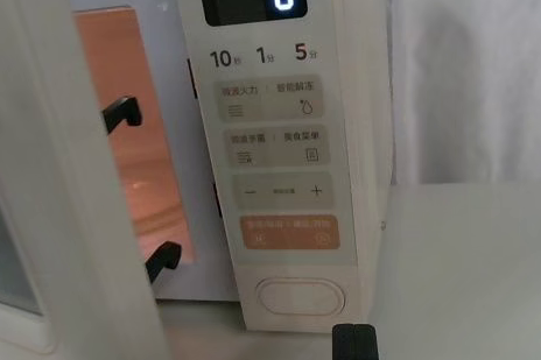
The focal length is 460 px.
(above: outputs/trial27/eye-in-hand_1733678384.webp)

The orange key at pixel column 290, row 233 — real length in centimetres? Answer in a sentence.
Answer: It's 5.8 cm long.
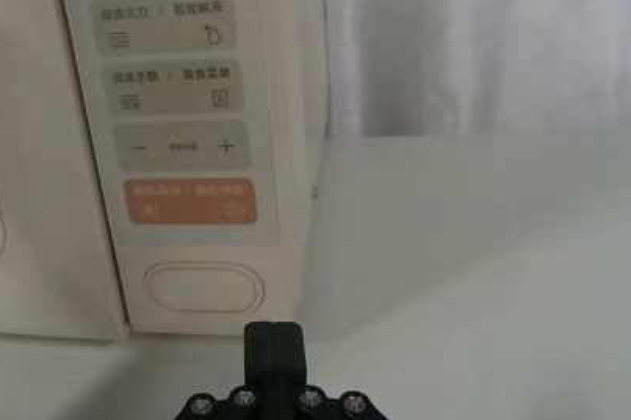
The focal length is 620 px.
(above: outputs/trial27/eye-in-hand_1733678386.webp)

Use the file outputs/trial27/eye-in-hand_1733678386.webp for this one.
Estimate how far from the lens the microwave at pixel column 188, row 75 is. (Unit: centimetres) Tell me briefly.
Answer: 24.8 cm, roughly.
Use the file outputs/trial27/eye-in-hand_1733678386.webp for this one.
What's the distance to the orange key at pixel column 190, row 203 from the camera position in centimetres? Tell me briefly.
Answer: Somewhere near 27.2 cm.
